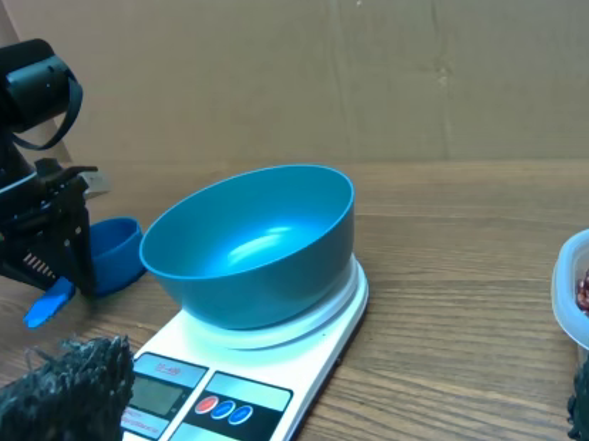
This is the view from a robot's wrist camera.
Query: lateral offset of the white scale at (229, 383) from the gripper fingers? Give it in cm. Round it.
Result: left 9
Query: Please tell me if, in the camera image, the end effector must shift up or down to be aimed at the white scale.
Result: down
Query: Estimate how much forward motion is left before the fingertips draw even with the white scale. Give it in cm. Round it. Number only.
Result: 16
